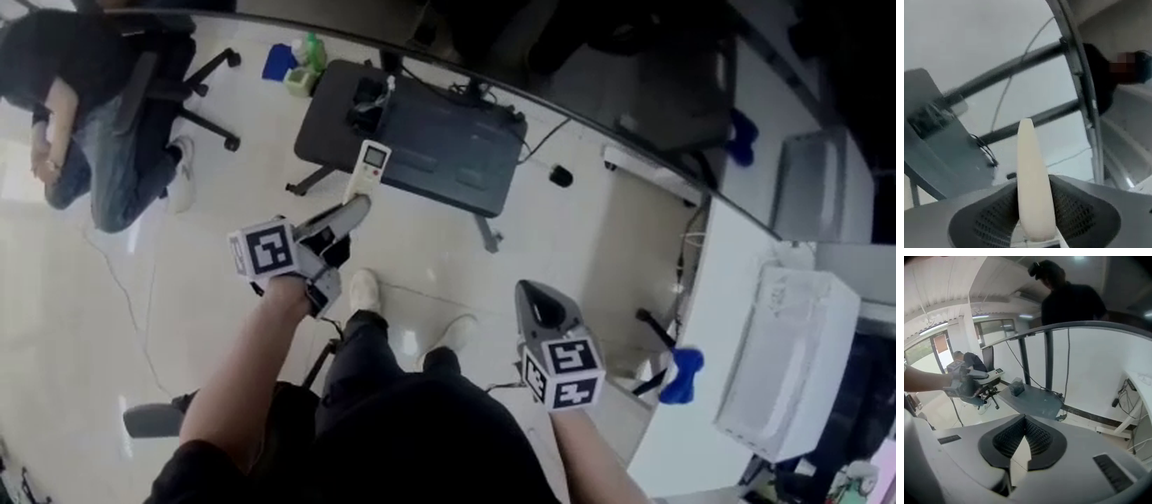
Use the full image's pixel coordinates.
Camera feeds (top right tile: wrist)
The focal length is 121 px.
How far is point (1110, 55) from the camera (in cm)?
19.9
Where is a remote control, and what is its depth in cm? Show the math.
Location: (1031, 172)
Endpoints: (1017, 183), (1048, 178)
Span in pixels = sqrt((1048 - 1017)^2 + (183 - 178)^2) = 31 px
Real span: about 2.3 cm
Depth = focal length * real span / span in pixels = 121 * 2.3 / 31 = 9.0 cm
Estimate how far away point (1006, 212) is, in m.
0.076
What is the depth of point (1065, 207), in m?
0.073
